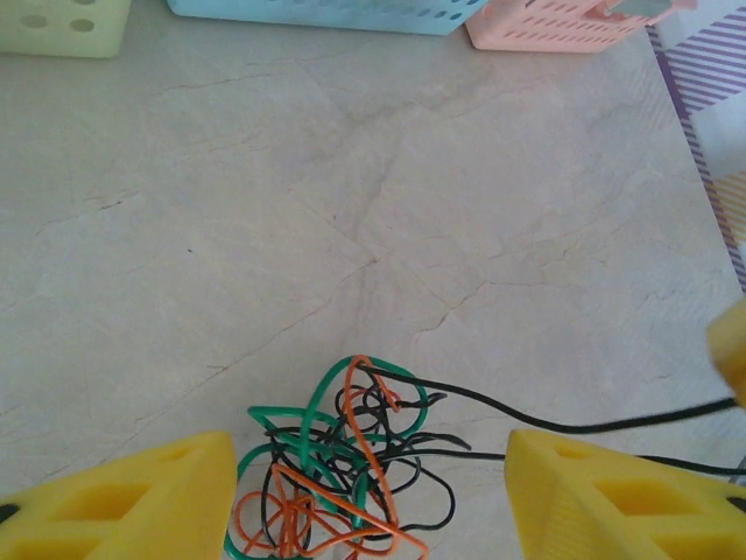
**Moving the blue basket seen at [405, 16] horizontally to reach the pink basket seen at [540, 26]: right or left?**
right

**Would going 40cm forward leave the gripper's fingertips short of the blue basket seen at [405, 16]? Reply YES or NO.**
NO

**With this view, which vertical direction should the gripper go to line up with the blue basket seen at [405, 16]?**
up

